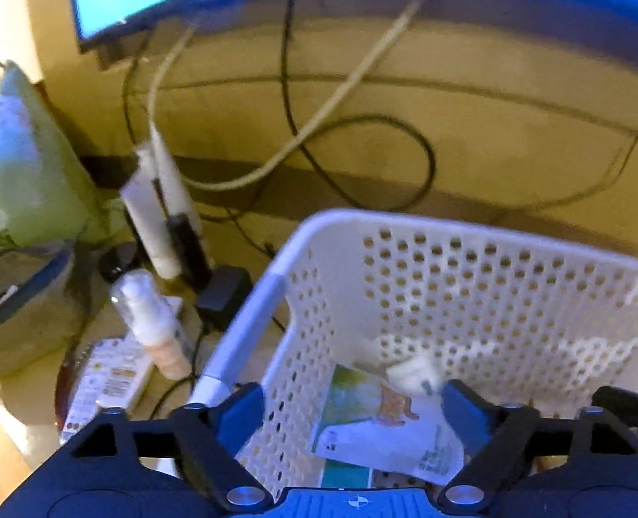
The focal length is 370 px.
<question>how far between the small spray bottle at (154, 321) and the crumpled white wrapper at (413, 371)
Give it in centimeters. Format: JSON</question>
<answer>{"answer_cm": 23.4}</answer>
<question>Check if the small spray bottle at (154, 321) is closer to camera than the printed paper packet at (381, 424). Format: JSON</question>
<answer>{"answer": false}</answer>
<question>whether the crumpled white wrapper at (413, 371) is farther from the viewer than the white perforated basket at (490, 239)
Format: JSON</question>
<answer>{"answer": true}</answer>
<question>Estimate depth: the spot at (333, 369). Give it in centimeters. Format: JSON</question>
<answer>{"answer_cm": 28.3}</answer>
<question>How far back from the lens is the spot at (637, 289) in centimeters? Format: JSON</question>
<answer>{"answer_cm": 18.0}</answer>
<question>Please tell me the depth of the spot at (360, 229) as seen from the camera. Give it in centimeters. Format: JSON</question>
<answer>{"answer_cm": 24.4}</answer>
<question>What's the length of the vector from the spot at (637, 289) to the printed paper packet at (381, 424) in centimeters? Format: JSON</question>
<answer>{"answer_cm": 20.8}</answer>
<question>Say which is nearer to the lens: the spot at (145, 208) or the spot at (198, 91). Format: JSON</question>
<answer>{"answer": "spot at (145, 208)"}</answer>
